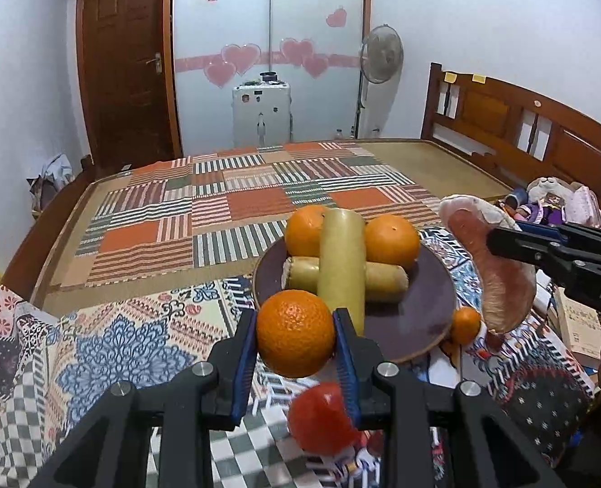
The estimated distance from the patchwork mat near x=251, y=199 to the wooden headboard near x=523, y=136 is 1304 mm.
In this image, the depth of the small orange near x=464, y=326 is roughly 204 mm.
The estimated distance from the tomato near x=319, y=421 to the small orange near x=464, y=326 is 152 mm.
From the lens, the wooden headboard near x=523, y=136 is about 955 mm away.
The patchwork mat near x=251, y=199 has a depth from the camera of 830 mm.
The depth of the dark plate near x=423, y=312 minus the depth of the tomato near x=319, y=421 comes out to 103 mm.
